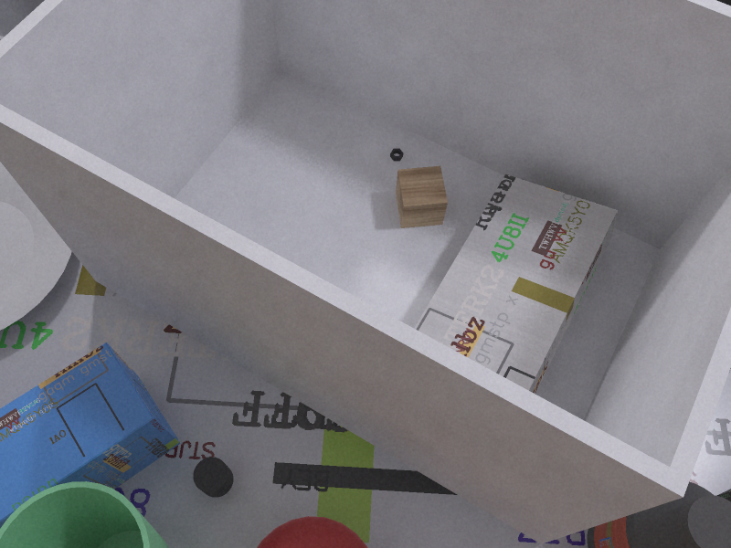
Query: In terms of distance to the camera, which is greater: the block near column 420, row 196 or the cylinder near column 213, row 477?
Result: The block
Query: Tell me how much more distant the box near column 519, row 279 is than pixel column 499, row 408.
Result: 0.201 meters
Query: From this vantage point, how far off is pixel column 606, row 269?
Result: 0.544 meters
